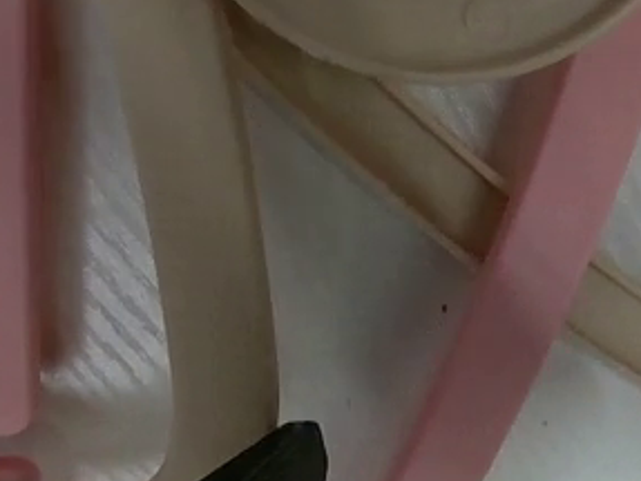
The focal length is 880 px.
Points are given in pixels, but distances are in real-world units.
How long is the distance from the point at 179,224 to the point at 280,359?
3.8cm

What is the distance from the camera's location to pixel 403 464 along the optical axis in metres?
0.164

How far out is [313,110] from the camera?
0.494 feet

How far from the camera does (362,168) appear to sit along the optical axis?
151 mm

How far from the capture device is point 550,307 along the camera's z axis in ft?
0.496

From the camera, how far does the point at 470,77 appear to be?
0.458ft

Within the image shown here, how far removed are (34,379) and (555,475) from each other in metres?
0.101

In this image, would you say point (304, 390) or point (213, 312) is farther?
point (304, 390)

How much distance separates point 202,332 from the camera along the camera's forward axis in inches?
5.70

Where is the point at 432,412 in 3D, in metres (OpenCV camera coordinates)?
(0.020, 0.032, 0.158)

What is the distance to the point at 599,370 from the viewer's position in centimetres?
16.5

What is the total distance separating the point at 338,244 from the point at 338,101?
2.6 centimetres

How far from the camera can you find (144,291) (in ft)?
0.540

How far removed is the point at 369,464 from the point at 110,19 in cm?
9.3

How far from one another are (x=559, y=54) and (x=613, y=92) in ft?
0.041

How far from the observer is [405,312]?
6.32 inches

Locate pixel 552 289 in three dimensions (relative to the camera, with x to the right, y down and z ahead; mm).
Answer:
(41, 8, 150)

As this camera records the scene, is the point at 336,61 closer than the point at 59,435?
Yes

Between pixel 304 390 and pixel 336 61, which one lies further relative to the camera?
pixel 304 390

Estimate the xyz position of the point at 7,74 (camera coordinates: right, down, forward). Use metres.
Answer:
(-0.047, -0.025, 0.147)

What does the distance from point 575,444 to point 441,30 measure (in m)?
0.086
